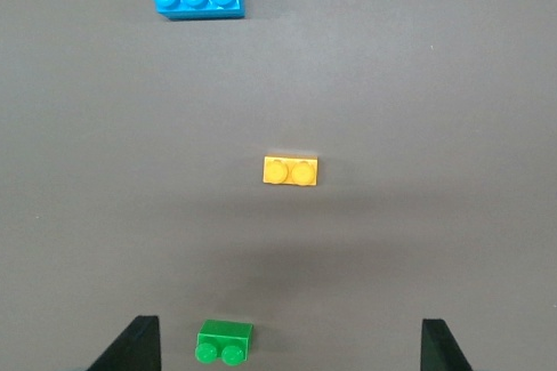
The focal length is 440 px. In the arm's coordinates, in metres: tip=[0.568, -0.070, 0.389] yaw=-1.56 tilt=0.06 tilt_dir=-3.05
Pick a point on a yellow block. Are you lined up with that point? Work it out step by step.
Yellow block: pixel (290, 170)
Where the gripper would land: (310, 167)
Error right in the picture ≈ -0.025 m
Error up in the picture ≈ -0.003 m
Picture right, in the arm's axes = (cos(yaw), sin(yaw)) = (cos(-1.56), sin(-1.56)) = (0.011, -1.000)
Picture up, in the arm's axes = (-sin(yaw), cos(yaw)) = (1.000, 0.011)
Move = error right × picture right + error up × picture up = -0.025 × (0.011, -1.000) + (-0.003) × (1.000, 0.011) = (-0.003, 0.025) m
Target = tip + move = (0.568, -0.070) + (-0.003, 0.025) = (0.565, -0.045) m
Distance to move = √((-0.003)² + 0.025²) = 0.025 m
Lined up (within 0.02 m)? 0.025 ≥ 0.02, so no
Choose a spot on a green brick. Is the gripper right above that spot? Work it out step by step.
Green brick: pixel (225, 341)
Where the gripper would land: (310, 167)
Error right in the picture ≈ -0.111 m
Error up in the picture ≈ -0.217 m
Picture right, in the arm's axes = (cos(yaw), sin(yaw)) = (cos(-1.56), sin(-1.56)) = (0.011, -1.000)
Picture up, in the arm's axes = (-sin(yaw), cos(yaw)) = (1.000, 0.011)
Move = error right × picture right + error up × picture up = -0.111 × (0.011, -1.000) + (-0.217) × (1.000, 0.011) = (-0.218, 0.109) m
Target = tip + move = (0.568, -0.070) + (-0.218, 0.109) = (0.350, 0.039) m
Distance to move = √((-0.218)² + 0.109²) = 0.244 m
Lined up (within 0.02 m)? 0.244 ≥ 0.02, so no
